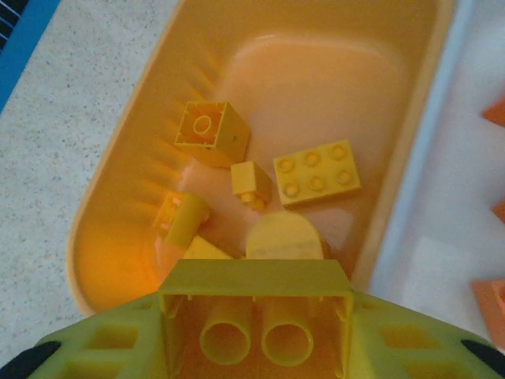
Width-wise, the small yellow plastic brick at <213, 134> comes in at 5 centimeters.
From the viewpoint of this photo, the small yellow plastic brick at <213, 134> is 20 centimeters away.
